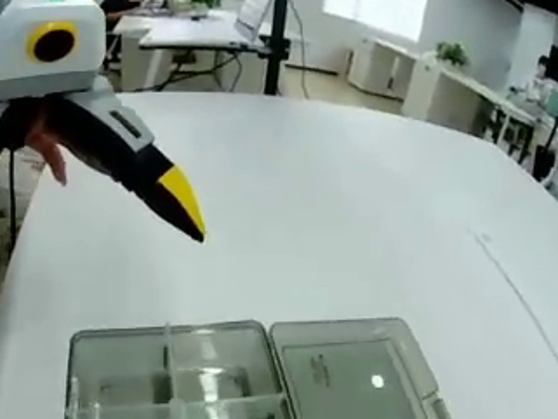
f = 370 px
I need to know if the point at (496,379) is closer than 10 cm to the camera. Answer: nope
Which is closer: the point at (324,331), the point at (364,87)? Answer: the point at (324,331)
Is the point at (338,7) nearer than 900 cm to the camera or not? Answer: yep
I need the depth offset of the point at (192,303) relative to the point at (25,386), please. Use centimetres. Answer: roughly 9.5 cm
Find the distance between the point at (358,2) and the camera. Use centimetres. Answer: roughly 430.8 cm
how far apart the point at (338,7) and the point at (192,303)
Use centimetres. Answer: roughly 498.9 cm
